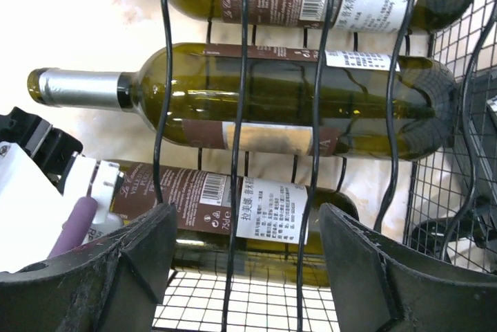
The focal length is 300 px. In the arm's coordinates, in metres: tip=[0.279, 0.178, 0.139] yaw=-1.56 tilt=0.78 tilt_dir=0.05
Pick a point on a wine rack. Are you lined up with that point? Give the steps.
Wine rack: at (471, 152)
Going straight down, the gripper lands at: (249, 192)
Error right in the image ~ 0.156 m
Error up in the image ~ 0.027 m
Image right, in the arm's axes = (cos(yaw), sin(yaw)) = (cos(-1.56), sin(-1.56)) = (0.011, -1.000)
Image up, in the arm's axes = (-sin(yaw), cos(yaw)) = (1.000, 0.011)
Move = error right * image right + error up * image up = 0.156 * (0.011, -1.000) + 0.027 * (1.000, 0.011) = (0.029, -0.156) m
New position = tip + move = (0.279, 0.178) + (0.029, -0.156) = (0.308, 0.022) m
Length of the move = sqrt(0.029**2 + (-0.156)**2) = 0.159 m
Lined up (within 0.02 m)? 0.159 >= 0.02, so no
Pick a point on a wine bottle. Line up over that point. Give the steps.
Wine bottle: at (276, 129)
Going straight down, the gripper lands at: (249, 192)
Error right in the image ~ 0.017 m
Error up in the image ~ 0.042 m
Image right, in the arm's axes = (cos(yaw), sin(yaw)) = (cos(-1.56), sin(-1.56)) = (0.011, -1.000)
Image up, in the arm's axes = (-sin(yaw), cos(yaw)) = (1.000, 0.011)
Move = error right * image right + error up * image up = 0.017 * (0.011, -1.000) + 0.042 * (1.000, 0.011) = (0.042, -0.017) m
New position = tip + move = (0.279, 0.178) + (0.042, -0.017) = (0.321, 0.161) m
Length of the move = sqrt(0.042**2 + (-0.017)**2) = 0.045 m
Already lined up (within 0.02 m)? 0.045 >= 0.02, so no
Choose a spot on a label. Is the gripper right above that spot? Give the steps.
Label: at (272, 204)
Going straight down, the gripper lands at: (249, 192)
Error right in the image ~ 0.015 m
Error up in the image ~ -0.006 m
Image right, in the arm's axes = (cos(yaw), sin(yaw)) = (cos(-1.56), sin(-1.56)) = (0.011, -1.000)
Image up, in the arm's axes = (-sin(yaw), cos(yaw)) = (1.000, 0.011)
Move = error right * image right + error up * image up = 0.015 * (0.011, -1.000) + (-0.006) * (1.000, 0.011) = (-0.006, -0.015) m
New position = tip + move = (0.279, 0.178) + (-0.006, -0.015) = (0.273, 0.163) m
Length of the move = sqrt((-0.006)**2 + (-0.015)**2) = 0.016 m
Lined up (within 0.02 m)? 0.016 < 0.02, so yes
